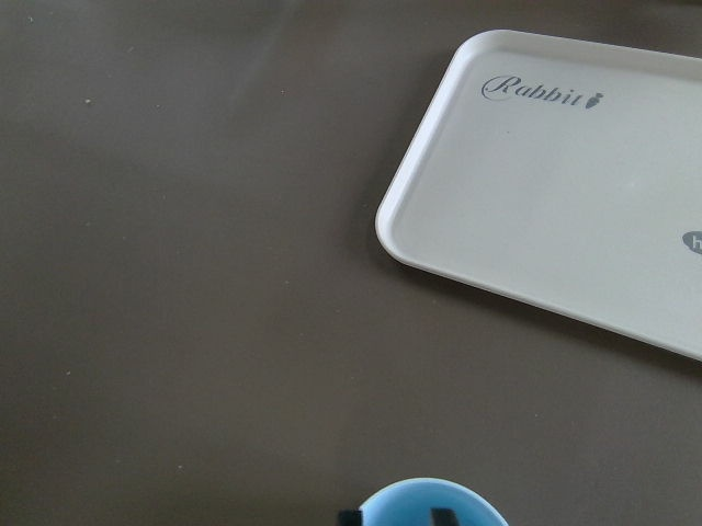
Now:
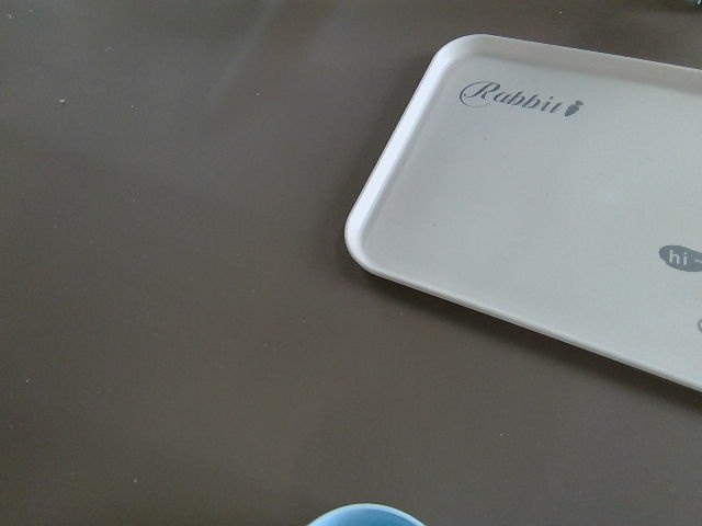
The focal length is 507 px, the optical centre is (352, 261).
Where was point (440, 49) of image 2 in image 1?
[461, 45]
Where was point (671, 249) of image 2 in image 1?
[694, 235]
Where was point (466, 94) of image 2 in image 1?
[488, 88]
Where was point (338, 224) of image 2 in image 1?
[367, 216]
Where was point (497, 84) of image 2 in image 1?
[518, 78]
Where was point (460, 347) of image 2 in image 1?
[492, 333]
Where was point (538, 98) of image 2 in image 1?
[558, 91]
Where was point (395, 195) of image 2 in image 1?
[422, 188]
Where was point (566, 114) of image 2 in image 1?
[587, 106]
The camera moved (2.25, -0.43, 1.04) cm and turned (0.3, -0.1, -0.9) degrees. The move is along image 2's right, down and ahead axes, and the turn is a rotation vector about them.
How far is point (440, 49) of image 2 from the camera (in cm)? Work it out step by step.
Match in image 1: (461, 45)
Lens distortion: small
With the camera's turn undone = (461, 45) rotated by (-0.3, 0.1, 0.9) degrees = (465, 50)
Shift in x = 465 - 440 = 25 px
Pixels from centre = 465 - 352 = 113 px
Depth = (focal length · move right - pixels from centre · move ahead) / shift = (507 · 2.25 - 113 · 1.04) / 25 = (1140.75 - 117.52) / 25 = 1023.23 / 25 = 40.9 cm
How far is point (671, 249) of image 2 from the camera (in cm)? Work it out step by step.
Match in image 1: (694, 235)
Lens distortion: small
With the camera's turn undone = (694, 235) rotated by (-0.3, 0.1, 0.9) degrees = (696, 243)
Shift in x = 696 - 671 = 25 px
Pixels from centre = 696 - 352 = 344 px
Depth = (focal length · move right - pixels from centre · move ahead) / shift = (507 · 2.25 - 344 · 1.04) / 25 = (1140.75 - 357.76) / 25 = 782.99 / 25 = 31.3 cm
